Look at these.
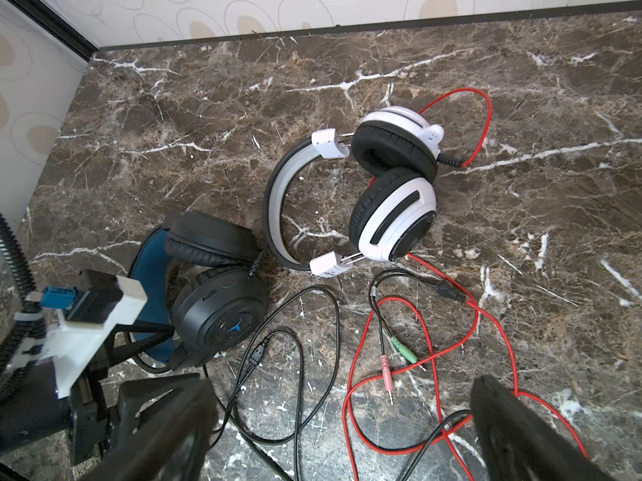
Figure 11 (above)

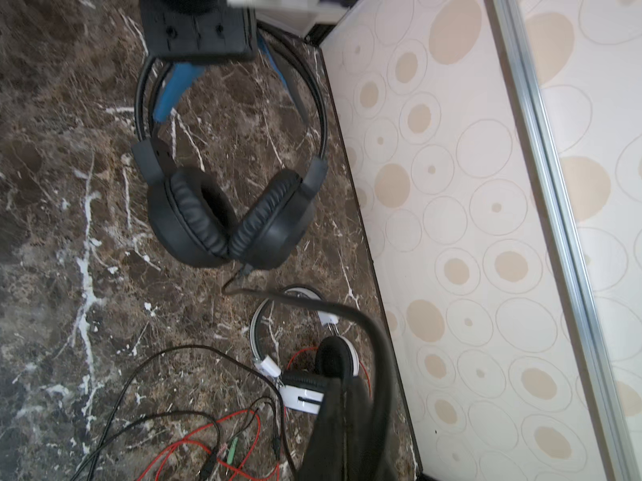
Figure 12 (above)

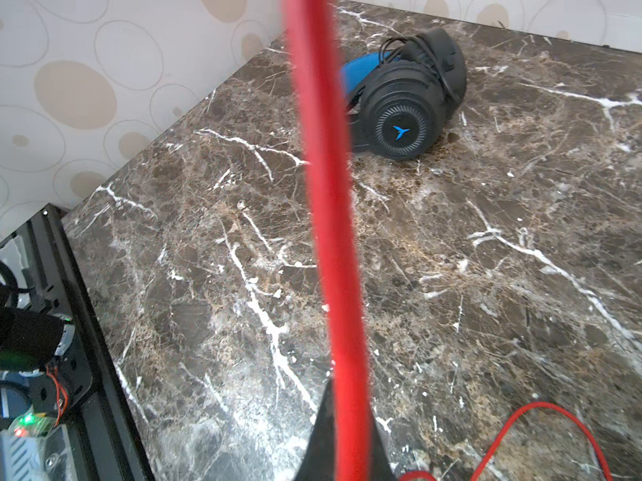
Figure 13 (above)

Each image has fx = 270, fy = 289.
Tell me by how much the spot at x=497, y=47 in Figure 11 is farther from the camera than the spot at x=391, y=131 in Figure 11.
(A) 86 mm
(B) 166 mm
A
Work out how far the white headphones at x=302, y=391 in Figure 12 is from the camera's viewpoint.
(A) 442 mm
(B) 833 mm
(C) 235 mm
A
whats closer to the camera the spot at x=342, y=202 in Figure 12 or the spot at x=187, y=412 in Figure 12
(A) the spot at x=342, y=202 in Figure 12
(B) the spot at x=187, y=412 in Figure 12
B
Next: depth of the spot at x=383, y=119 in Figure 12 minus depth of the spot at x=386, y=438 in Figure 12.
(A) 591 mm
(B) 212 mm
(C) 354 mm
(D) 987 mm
A
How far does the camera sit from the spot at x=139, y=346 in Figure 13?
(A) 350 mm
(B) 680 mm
A
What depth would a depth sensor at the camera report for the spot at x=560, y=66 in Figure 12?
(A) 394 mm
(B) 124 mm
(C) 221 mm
A
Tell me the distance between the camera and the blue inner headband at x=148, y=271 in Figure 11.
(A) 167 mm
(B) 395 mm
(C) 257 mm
B
